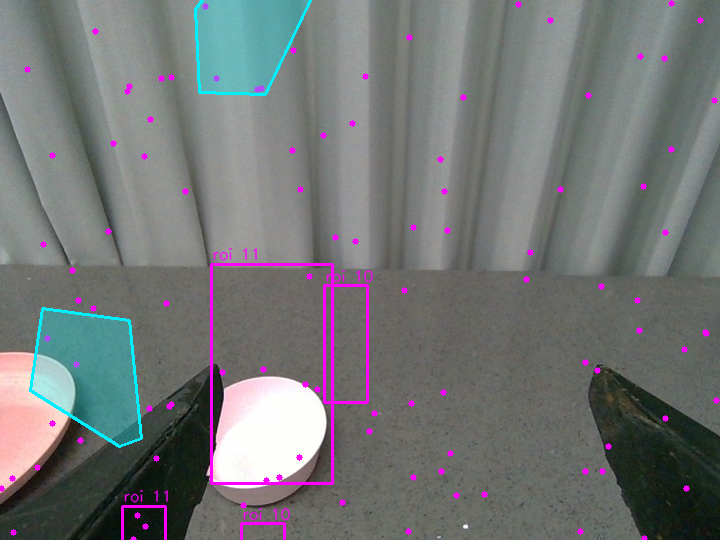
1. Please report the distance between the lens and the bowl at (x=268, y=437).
About 441 mm from the camera.
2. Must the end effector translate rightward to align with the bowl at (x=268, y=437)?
nope
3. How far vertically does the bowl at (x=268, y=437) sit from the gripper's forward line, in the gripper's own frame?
Go 290 mm down.
